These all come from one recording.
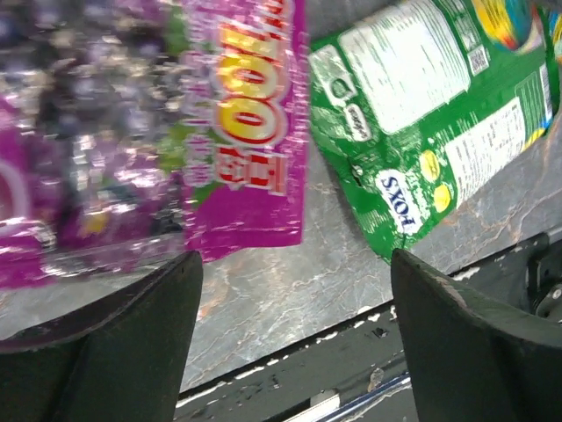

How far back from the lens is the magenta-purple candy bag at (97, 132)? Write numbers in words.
Thirteen centimetres.
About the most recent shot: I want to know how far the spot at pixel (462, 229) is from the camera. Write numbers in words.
Twenty-seven centimetres.
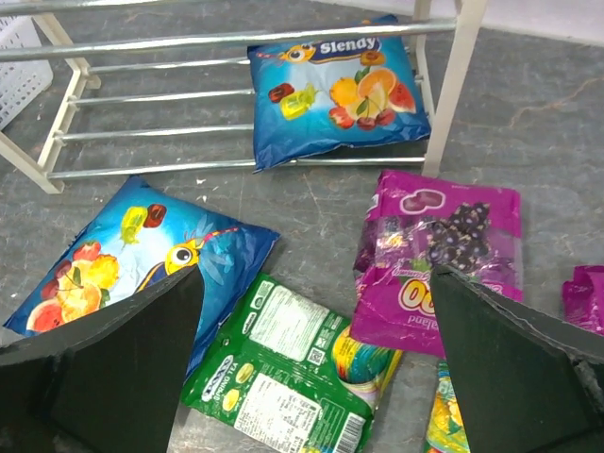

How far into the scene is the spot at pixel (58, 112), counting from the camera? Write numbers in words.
Fifty-two centimetres.
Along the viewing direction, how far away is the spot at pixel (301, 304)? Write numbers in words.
Thirty-eight centimetres.
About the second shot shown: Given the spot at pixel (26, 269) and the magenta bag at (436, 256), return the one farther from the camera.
The spot at pixel (26, 269).
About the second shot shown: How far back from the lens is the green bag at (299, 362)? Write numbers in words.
Thirty-five centimetres.
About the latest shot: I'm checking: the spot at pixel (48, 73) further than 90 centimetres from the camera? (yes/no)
No.
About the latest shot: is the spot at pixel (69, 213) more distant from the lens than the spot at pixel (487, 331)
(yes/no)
Yes.
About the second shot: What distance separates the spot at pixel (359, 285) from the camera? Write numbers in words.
Thirty-six centimetres.
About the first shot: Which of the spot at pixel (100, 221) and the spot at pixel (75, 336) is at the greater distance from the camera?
The spot at pixel (100, 221).
